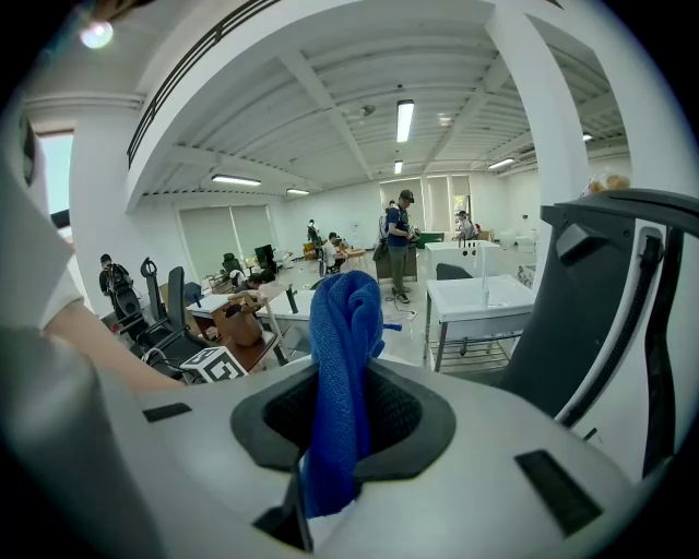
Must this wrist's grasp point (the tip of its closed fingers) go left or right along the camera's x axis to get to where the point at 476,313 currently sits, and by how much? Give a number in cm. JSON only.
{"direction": "right", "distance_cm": 68.5}

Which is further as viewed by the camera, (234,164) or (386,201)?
(386,201)

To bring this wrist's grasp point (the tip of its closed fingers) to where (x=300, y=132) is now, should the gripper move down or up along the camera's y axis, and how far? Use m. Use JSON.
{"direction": "up", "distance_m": 2.343}

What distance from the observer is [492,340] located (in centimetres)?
75.5

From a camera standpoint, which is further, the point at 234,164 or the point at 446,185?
the point at 446,185

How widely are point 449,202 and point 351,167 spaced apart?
3270 millimetres

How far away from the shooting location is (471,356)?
107.2cm

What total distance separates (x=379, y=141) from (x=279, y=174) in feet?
7.924

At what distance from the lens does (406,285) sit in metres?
2.883

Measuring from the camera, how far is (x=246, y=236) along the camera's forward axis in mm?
4317

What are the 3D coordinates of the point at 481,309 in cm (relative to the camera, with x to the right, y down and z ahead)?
(70.2, 17.3, 71.7)

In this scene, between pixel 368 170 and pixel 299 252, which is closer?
pixel 368 170

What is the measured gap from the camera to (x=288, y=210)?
4916 mm

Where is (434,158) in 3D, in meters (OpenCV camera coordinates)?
(2.215, -3.001, 3.388)

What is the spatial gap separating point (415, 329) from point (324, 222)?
164.74 inches

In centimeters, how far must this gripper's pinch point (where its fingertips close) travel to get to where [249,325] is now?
96.4

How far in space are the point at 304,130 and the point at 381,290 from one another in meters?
2.970

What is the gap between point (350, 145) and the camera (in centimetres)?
259.3

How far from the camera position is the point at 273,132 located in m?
1.867

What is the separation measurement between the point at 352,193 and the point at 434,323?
4.289 metres

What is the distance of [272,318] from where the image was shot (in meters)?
0.963

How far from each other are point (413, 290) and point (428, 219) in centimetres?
336.4

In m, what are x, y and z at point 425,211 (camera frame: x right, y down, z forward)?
(2.500, -2.089, 4.781)

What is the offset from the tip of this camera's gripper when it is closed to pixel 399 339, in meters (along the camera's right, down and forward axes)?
(0.581, 0.636, 1.602)

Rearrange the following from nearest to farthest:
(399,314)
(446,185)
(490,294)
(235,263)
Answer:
(490,294) < (399,314) < (235,263) < (446,185)

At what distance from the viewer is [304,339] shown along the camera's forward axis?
1.332 m

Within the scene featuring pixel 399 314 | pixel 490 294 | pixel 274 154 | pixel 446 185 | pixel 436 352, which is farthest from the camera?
pixel 446 185
